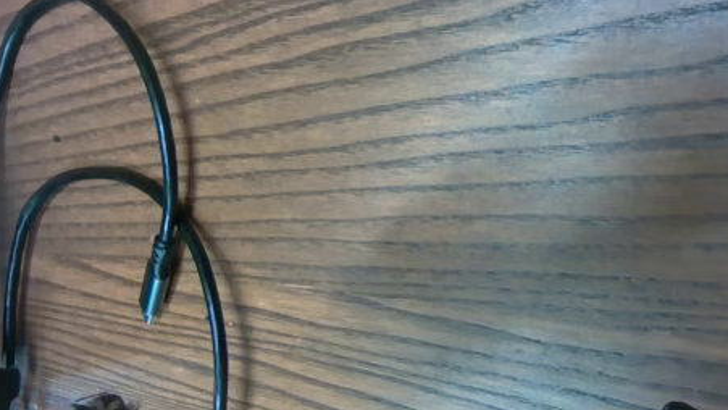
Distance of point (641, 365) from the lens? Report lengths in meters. 0.138
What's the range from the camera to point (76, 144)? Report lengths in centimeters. 22.3
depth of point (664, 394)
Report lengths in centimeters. 13.7
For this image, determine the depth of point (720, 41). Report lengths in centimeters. 11.8
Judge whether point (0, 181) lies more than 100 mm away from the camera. Yes.
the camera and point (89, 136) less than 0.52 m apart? Yes.
